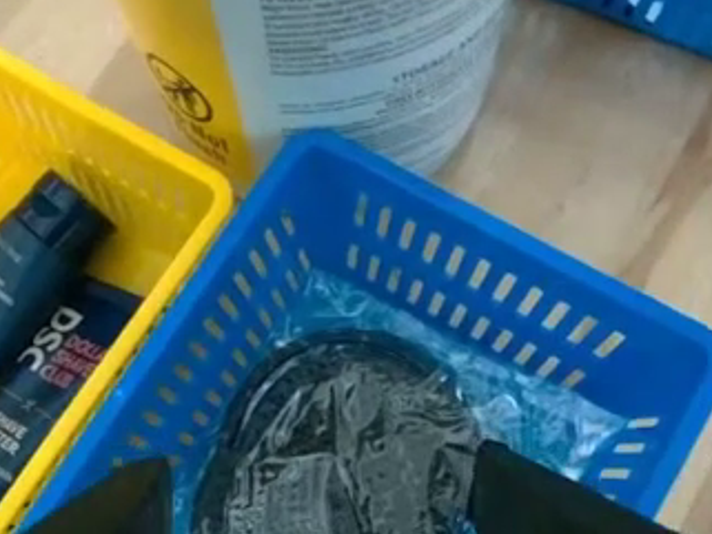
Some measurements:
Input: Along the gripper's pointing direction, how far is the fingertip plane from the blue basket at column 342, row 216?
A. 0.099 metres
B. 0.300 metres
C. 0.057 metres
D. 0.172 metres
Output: A
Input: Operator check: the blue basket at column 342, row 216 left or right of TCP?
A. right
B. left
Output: A
